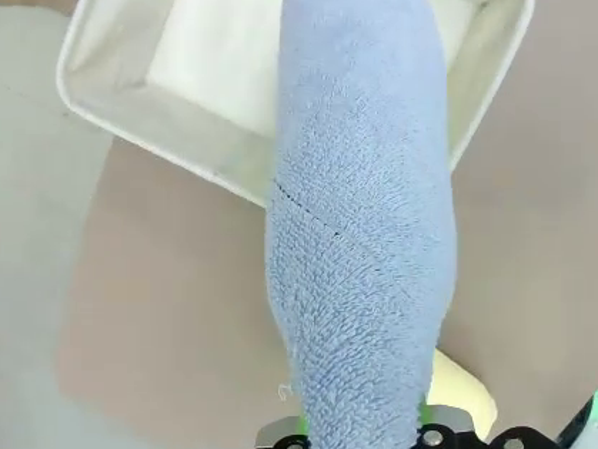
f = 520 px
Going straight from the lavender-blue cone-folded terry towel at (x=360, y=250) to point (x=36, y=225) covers 167.3 cm.
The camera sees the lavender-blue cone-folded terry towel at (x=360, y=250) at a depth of 13.2 cm.
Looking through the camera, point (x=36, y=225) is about 155.5 cm away.
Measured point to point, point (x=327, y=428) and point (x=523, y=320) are 45.2 cm apart.
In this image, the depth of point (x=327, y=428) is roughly 10.7 cm.
